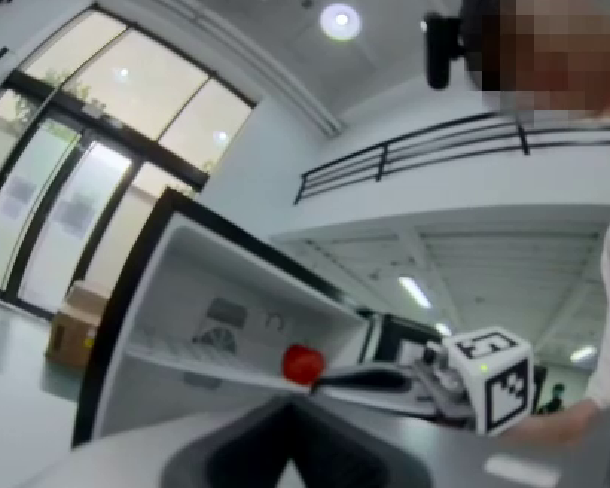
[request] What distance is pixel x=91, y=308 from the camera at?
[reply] approx. 163.2 centimeters
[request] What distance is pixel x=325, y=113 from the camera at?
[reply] approx. 384.5 centimeters
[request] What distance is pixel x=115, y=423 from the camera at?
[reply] approx. 24.3 centimeters
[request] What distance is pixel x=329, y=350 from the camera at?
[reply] approx. 42.1 centimeters
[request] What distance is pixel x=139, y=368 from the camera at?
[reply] approx. 30.2 centimeters
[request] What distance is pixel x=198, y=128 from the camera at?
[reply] approx. 314.4 centimeters
